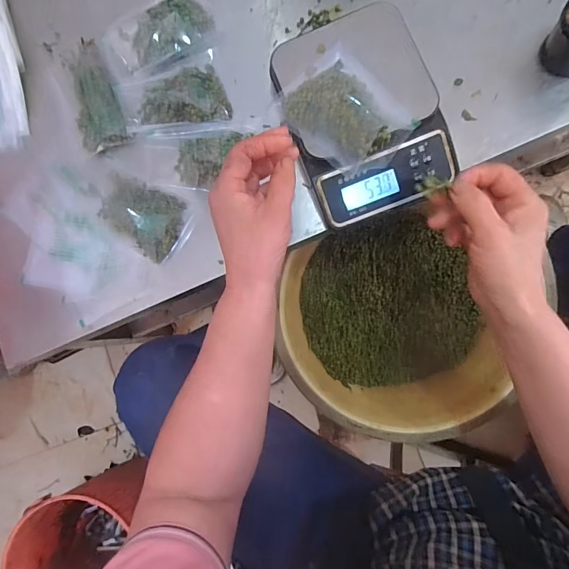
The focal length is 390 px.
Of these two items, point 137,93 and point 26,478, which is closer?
point 137,93

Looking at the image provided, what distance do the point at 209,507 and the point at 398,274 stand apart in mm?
439

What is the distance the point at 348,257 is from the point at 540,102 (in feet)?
0.992

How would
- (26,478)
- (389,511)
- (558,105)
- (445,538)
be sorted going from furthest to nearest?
(26,478) → (558,105) → (389,511) → (445,538)

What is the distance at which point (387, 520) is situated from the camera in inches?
15.21

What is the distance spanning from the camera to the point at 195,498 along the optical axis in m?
0.331

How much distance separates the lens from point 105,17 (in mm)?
535

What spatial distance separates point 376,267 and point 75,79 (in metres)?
0.498

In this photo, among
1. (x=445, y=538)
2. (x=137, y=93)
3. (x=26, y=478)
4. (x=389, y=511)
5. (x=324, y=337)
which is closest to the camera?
(x=445, y=538)

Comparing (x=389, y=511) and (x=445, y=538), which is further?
(x=389, y=511)

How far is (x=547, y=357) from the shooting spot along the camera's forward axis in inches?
12.09

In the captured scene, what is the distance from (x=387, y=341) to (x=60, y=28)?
0.659 metres

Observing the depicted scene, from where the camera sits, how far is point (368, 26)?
420mm

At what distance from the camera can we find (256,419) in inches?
13.69

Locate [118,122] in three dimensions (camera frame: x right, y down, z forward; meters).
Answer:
(-0.212, -0.204, 0.497)

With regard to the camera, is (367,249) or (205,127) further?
(367,249)

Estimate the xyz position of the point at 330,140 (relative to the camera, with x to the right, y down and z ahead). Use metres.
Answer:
(0.045, -0.142, 0.392)

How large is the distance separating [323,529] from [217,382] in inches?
8.41

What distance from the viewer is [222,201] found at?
1.034ft

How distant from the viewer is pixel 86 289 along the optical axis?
48.7 cm

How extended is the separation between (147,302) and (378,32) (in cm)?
39.8

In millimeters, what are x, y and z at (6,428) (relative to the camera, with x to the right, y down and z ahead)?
(-721, 378, 985)

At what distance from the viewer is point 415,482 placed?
16.20 inches
